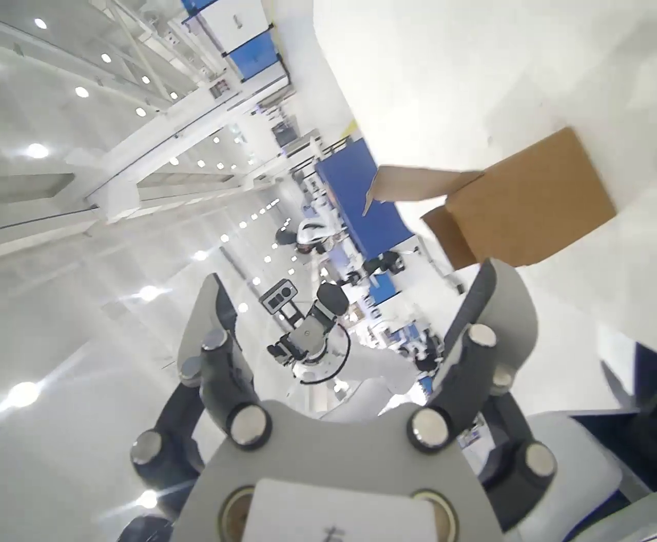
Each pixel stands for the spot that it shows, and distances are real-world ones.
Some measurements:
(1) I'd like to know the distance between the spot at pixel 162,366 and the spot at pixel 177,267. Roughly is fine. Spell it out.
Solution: one hundred ninety-three centimetres
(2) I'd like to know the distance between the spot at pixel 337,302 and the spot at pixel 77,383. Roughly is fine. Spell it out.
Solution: three hundred ninety-four centimetres
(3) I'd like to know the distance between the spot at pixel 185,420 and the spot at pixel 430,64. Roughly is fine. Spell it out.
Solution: forty centimetres
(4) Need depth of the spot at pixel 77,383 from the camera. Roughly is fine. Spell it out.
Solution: two hundred fifty-two centimetres
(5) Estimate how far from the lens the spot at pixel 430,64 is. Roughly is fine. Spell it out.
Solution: thirty centimetres
